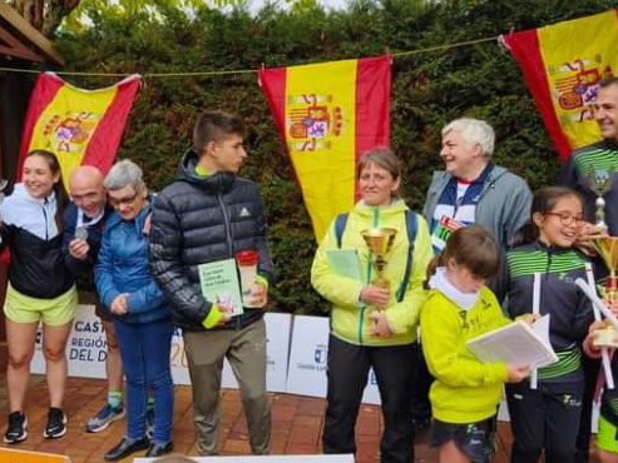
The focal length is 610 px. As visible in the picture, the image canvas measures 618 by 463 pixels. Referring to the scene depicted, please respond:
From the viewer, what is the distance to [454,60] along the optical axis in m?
4.98

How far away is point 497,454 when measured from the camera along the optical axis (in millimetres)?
3795

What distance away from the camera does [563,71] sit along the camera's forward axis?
4.28 metres

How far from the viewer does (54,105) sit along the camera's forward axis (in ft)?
16.8

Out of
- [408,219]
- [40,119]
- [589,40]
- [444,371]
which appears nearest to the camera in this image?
[444,371]

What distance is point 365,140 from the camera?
4782 millimetres

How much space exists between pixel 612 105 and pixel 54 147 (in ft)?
13.6

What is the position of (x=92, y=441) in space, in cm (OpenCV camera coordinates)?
(-139, 135, 382)

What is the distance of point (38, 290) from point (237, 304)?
140 centimetres

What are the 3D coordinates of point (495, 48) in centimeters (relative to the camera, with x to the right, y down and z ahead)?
(145, -143, 484)

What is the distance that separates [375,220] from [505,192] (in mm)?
841

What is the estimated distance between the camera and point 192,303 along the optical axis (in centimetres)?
296

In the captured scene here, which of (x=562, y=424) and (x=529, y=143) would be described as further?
(x=529, y=143)

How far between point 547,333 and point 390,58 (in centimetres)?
273

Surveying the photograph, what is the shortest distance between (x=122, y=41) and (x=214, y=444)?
3.89m

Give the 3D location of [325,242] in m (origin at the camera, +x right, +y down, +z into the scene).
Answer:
(0.08, 0.05, 3.14)

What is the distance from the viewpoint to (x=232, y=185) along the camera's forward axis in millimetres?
3139

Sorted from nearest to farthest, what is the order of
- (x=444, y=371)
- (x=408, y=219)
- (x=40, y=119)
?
(x=444, y=371) < (x=408, y=219) < (x=40, y=119)

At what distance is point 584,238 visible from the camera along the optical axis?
291 cm

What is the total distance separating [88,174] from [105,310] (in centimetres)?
92

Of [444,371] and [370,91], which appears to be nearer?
[444,371]

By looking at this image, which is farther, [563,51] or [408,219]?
[563,51]

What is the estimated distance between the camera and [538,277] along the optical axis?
9.32ft
